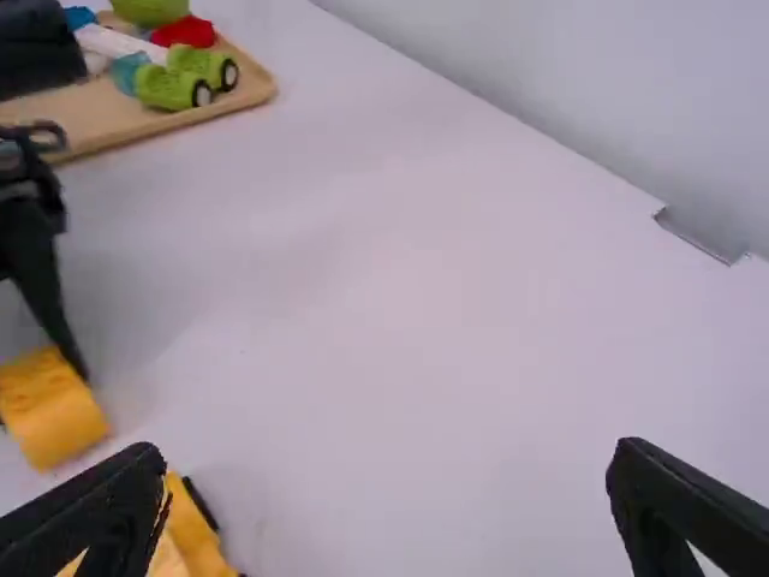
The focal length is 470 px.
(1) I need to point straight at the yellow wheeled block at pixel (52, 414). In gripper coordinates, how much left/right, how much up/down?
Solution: left by 15.1 cm; down by 6.7 cm
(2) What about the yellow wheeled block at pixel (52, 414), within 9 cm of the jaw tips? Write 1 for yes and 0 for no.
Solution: 0
